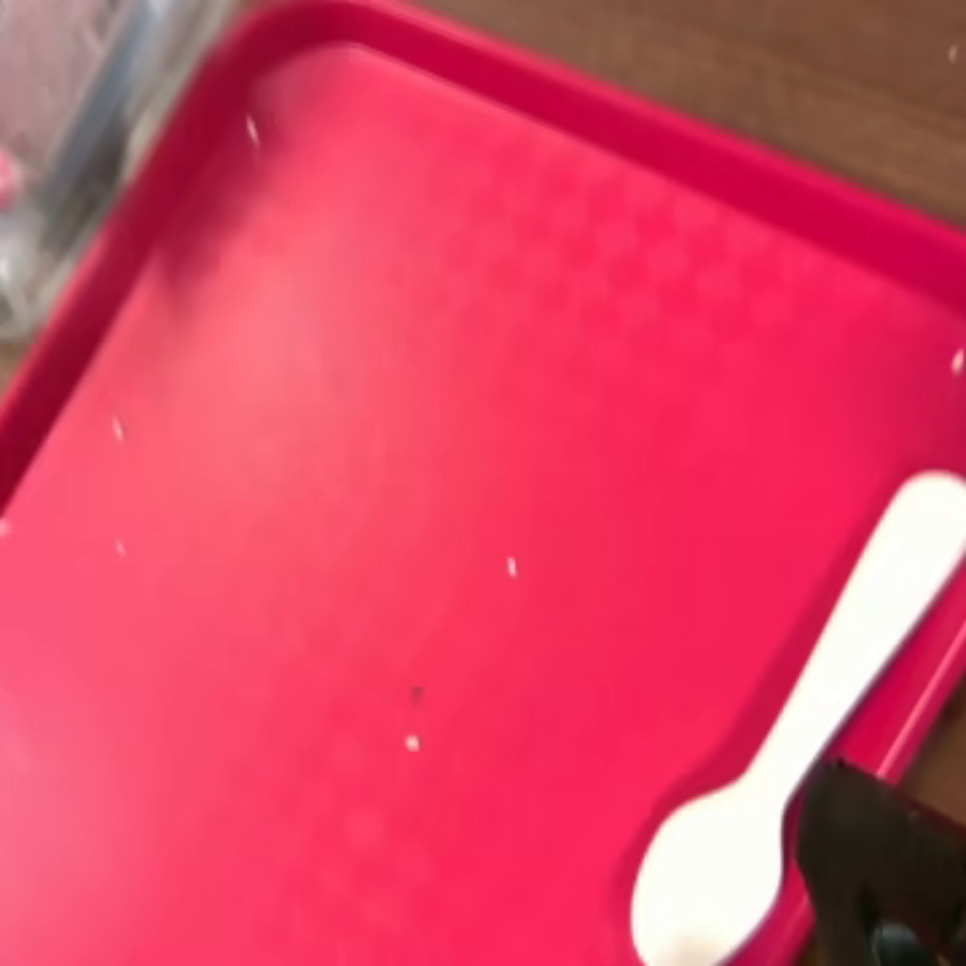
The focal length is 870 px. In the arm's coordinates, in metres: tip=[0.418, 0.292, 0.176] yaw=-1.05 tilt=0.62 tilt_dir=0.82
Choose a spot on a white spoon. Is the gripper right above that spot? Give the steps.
White spoon: at (709, 870)
Spot straight below the gripper: (505, 689)
Error right in the image ≈ 0.056 m
Error up in the image ≈ -0.047 m
Image right, in the arm's axes = (cos(yaw), sin(yaw)) = (cos(-1.05), sin(-1.05)) = (0.498, -0.867)
Image up, in the arm's axes = (-sin(yaw), cos(yaw)) = (0.867, 0.498)
Move = error right × image right + error up × image up = 0.056 × (0.498, -0.867) + (-0.047) × (0.867, 0.498) = (-0.013, -0.072) m
Goal = tip + move = (0.418, 0.292) + (-0.013, -0.072) = (0.405, 0.220) m
Distance to move = √((-0.013)² + (-0.072)²) = 0.073 m
Lined up (within 0.02 m)? 0.073 ≥ 0.02, so no
